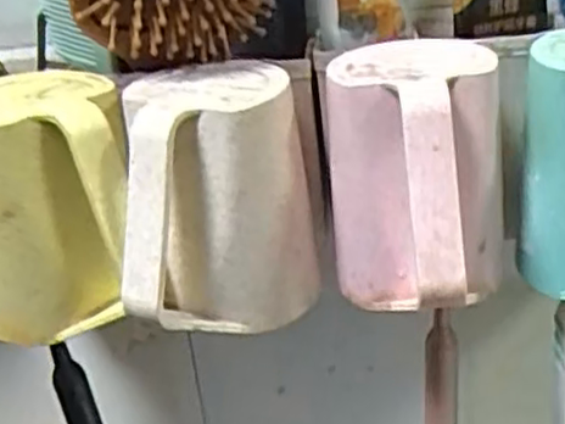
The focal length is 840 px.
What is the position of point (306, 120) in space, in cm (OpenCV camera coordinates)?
(1.1, -4.1, 37.1)

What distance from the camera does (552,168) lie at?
32.2cm

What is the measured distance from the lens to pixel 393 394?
48.3 centimetres

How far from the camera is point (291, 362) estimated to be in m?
0.481

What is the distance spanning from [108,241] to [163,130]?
0.181 feet

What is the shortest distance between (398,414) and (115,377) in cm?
16.7

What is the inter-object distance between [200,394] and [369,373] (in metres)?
0.102

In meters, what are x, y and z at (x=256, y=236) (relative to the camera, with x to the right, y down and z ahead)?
(-0.010, 0.010, 0.328)

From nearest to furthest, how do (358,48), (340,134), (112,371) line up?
1. (340,134)
2. (358,48)
3. (112,371)

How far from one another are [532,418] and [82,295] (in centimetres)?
28.6

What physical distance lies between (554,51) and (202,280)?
16.7 centimetres

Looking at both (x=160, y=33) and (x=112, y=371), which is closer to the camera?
(x=160, y=33)

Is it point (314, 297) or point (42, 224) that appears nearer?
point (42, 224)

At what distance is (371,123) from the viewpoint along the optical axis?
1.016ft

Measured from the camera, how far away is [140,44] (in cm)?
34.5

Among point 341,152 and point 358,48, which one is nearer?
point 341,152

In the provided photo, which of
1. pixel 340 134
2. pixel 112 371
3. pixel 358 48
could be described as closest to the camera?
pixel 340 134

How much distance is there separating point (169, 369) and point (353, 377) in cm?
10.7

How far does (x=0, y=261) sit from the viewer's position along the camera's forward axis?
34.2 centimetres

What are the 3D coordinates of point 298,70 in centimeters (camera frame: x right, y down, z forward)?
(0.7, -6.1, 35.9)

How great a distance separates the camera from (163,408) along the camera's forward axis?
0.503m

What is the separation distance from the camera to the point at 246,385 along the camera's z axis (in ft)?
1.621

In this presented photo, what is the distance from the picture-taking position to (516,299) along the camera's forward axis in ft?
1.469
